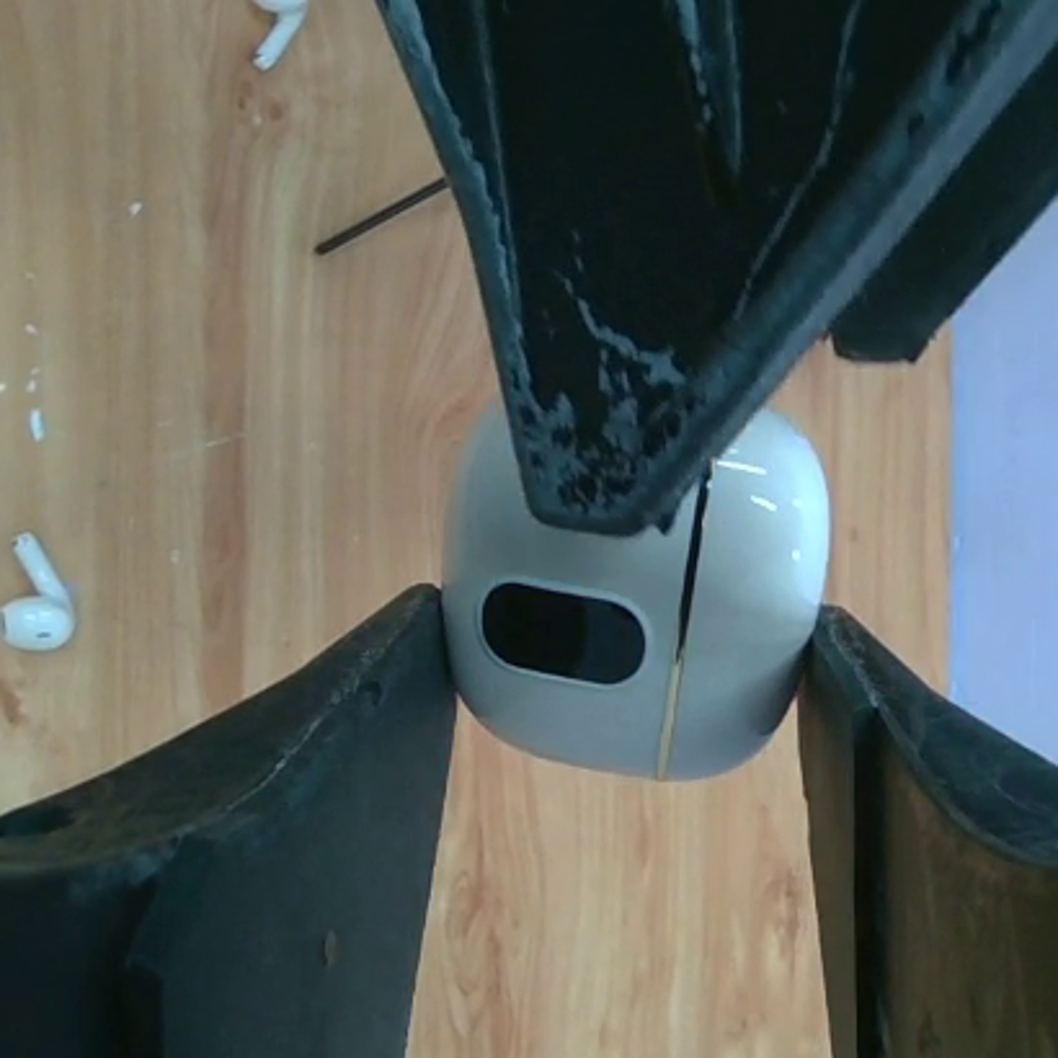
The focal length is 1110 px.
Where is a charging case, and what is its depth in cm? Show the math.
Location: (749, 625)
Opposite edges: (442, 597), (821, 597)
Apparent size = 821 − 442 = 379 px
Actual size ≈ 4.3 cm
Depth = focal length × actual size / apparent size = 1110 × 4.3 / 379 = 12.6 cm
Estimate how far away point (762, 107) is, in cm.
7.4
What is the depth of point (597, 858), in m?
0.458
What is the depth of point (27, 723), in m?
0.306
